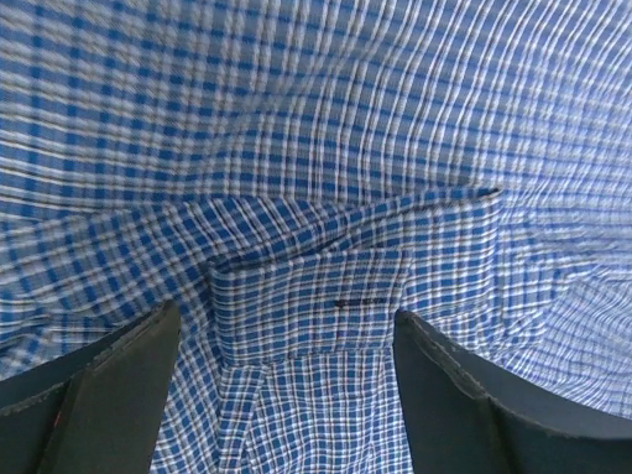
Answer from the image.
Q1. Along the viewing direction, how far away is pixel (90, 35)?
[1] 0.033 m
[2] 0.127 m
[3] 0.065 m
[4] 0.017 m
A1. 2

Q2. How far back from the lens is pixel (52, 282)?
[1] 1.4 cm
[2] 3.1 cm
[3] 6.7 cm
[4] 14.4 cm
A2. 4

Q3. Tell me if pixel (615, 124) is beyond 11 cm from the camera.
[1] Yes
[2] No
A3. 1

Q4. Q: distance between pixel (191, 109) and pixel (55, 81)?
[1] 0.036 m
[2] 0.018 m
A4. 1

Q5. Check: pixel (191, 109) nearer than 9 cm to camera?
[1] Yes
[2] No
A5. 2

